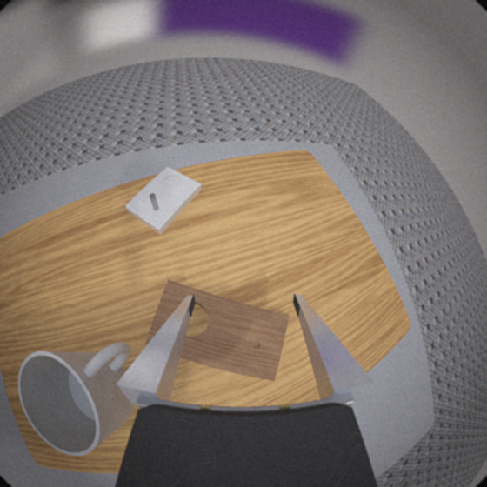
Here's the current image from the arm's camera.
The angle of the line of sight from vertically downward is 28 deg.
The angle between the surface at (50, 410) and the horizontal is 90 deg.
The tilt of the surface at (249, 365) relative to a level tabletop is 0 deg.
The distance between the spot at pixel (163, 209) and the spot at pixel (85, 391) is 0.211m.
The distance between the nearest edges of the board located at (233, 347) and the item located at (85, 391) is 0.019m.
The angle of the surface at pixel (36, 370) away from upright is 0 deg.
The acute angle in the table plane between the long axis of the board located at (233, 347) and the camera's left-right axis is 14 deg.
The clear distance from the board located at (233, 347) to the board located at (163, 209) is 0.061m.
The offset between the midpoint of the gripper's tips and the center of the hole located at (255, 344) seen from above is 0.043m.
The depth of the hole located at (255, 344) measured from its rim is 0.004m.
